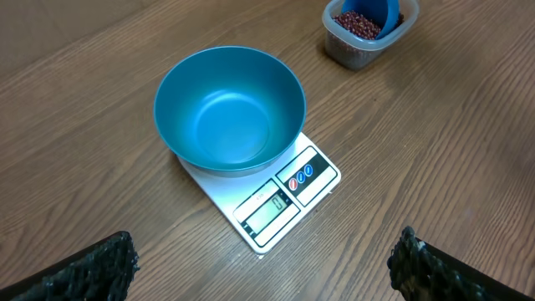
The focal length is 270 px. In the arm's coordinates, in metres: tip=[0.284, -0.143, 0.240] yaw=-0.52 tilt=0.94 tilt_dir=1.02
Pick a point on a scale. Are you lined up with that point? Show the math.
Scale: at (331, 174)
Going straight down, the gripper lands at: (256, 280)
Error right in the image ≈ 0.097 m
Error up in the image ≈ 0.129 m
Image right, in the arm's axes = (cos(yaw), sin(yaw)) = (cos(-0.52), sin(-0.52)) = (0.868, -0.497)
Image up, in the arm's axes = (-sin(yaw), cos(yaw)) = (0.497, 0.868)
Move = error right · image right + error up · image up = 0.097 · (0.868, -0.497) + 0.129 · (0.497, 0.868) = (0.148, 0.064) m
Target = tip + move = (0.284, -0.143) + (0.148, 0.064) = (0.432, -0.079) m
Distance to move = √(0.148² + 0.064²) = 0.161 m
Lined up (within 0.02 m)? 0.161 ≥ 0.02, so no
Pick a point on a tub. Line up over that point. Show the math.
Tub: at (369, 38)
Going straight down, the gripper lands at: (256, 280)
Error right in the image ≈ 0.171 m
Error up in the image ≈ 0.354 m
Image right, in the arm's axes = (cos(yaw), sin(yaw)) = (cos(-0.52), sin(-0.52)) = (0.868, -0.497)
Image up, in the arm's axes = (-sin(yaw), cos(yaw)) = (0.497, 0.868)
Move = error right · image right + error up · image up = 0.171 · (0.868, -0.497) + 0.354 · (0.497, 0.868) = (0.324, 0.222) m
Target = tip + move = (0.284, -0.143) + (0.324, 0.222) = (0.608, 0.079) m
Distance to move = √(0.324² + 0.222²) = 0.393 m
Already lined up (within 0.02 m)? 0.393 ≥ 0.02, so no
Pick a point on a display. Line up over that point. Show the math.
Display: at (269, 208)
Going straight down, the gripper lands at: (256, 280)
Error right in the image ≈ 0.014 m
Error up in the image ≈ 0.081 m
Image right, in the arm's axes = (cos(yaw), sin(yaw)) = (cos(-0.52), sin(-0.52)) = (0.868, -0.497)
Image up, in the arm's axes = (-sin(yaw), cos(yaw)) = (0.497, 0.868)
Move = error right · image right + error up · image up = 0.014 · (0.868, -0.497) + 0.081 · (0.497, 0.868) = (0.052, 0.063) m
Target = tip + move = (0.284, -0.143) + (0.052, 0.063) = (0.336, -0.080) m
Distance to move = √(0.052² + 0.063²) = 0.082 m
Already lined up (within 0.02 m)? 0.082 ≥ 0.02, so no
